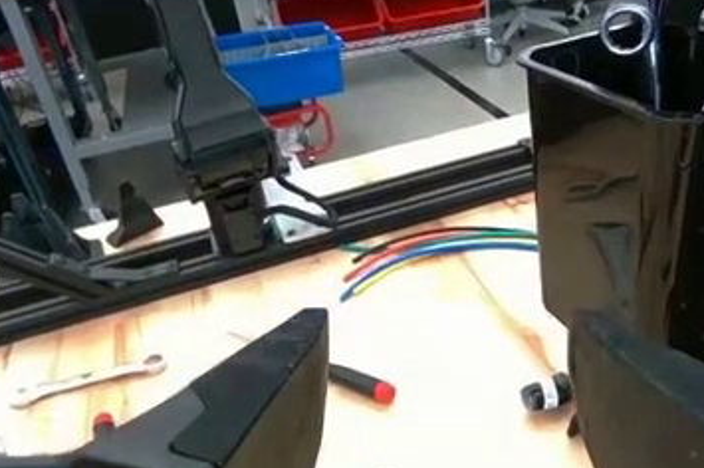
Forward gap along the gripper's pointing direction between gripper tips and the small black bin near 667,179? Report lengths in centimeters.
11.5 centimeters.
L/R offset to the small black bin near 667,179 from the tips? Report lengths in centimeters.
8.5 centimeters right.
